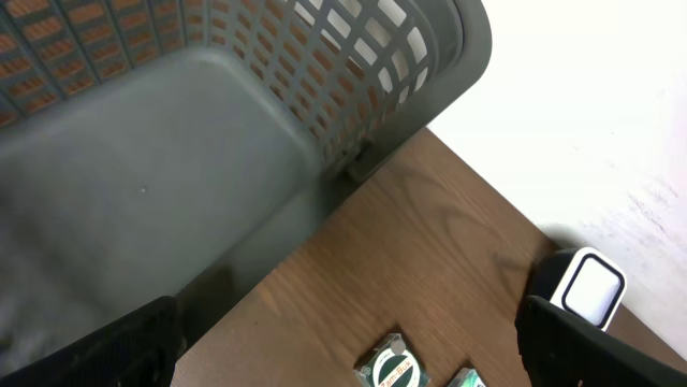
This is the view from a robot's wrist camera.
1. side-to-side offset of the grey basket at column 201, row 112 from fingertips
16.3cm to the left
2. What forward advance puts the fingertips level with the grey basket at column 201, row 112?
31.9cm
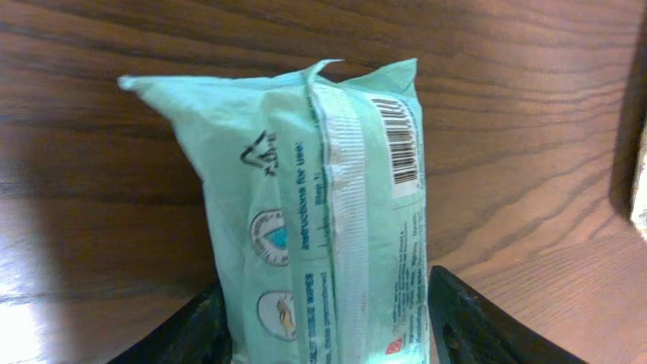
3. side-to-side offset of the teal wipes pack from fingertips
0.4cm to the left
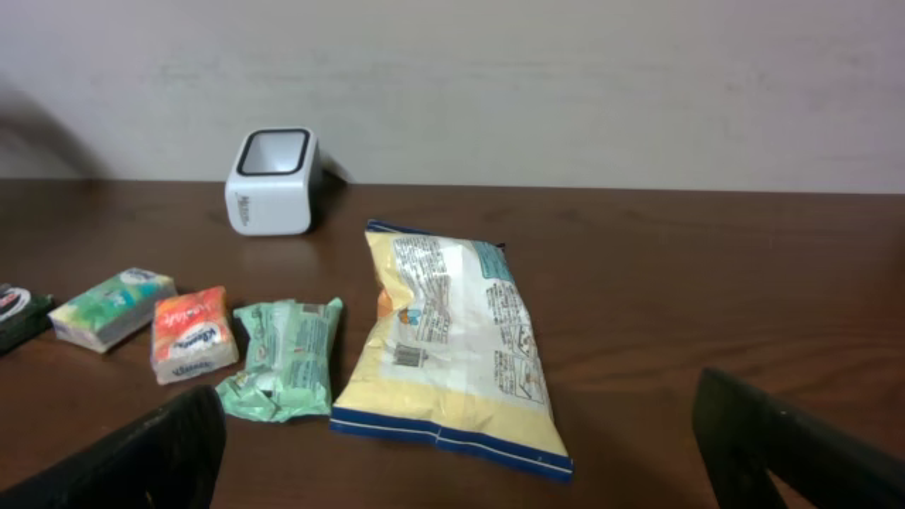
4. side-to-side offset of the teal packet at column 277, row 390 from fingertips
10.4cm to the left
